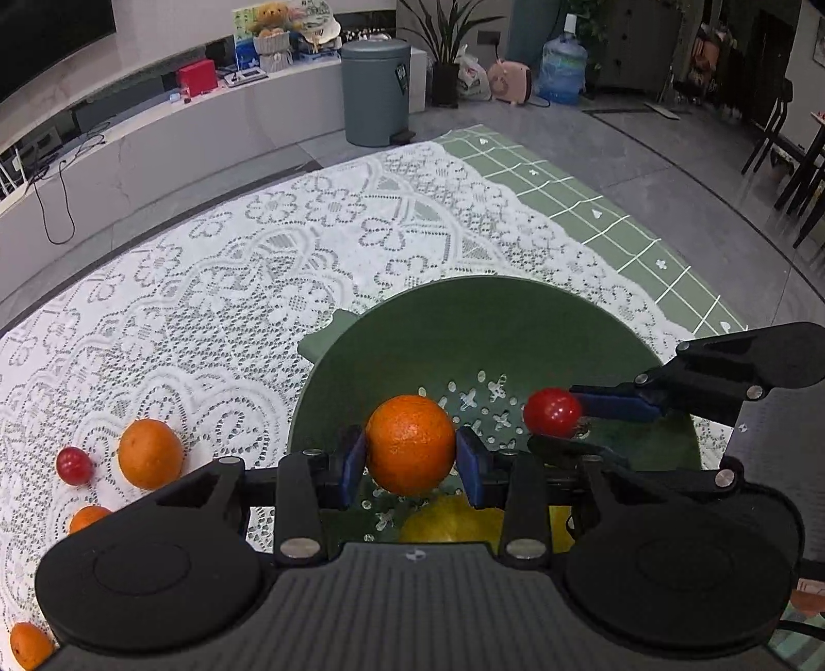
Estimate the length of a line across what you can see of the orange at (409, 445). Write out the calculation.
Real span ≈ 4.1 cm
Edges: (409, 395), (409, 496)
Apparent span = 496 - 395 = 101 px
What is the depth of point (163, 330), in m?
0.28
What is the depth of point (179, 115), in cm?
96.3
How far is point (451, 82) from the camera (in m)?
1.50
